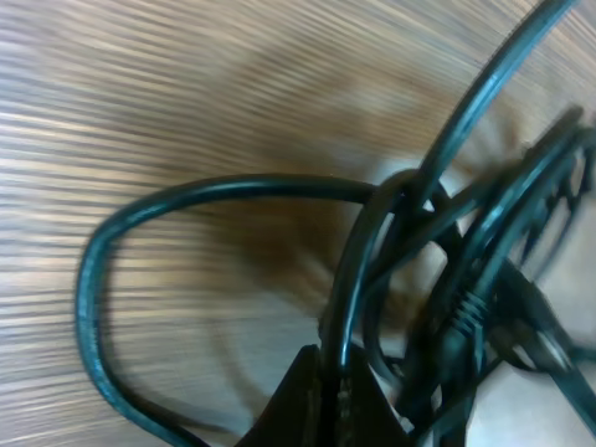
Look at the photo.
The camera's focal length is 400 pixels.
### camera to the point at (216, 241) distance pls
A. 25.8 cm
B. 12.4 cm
B. 12.4 cm

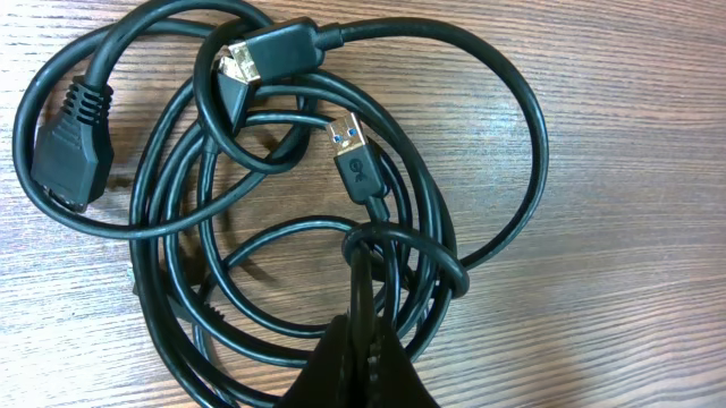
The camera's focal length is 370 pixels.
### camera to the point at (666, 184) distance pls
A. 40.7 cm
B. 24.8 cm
B. 24.8 cm

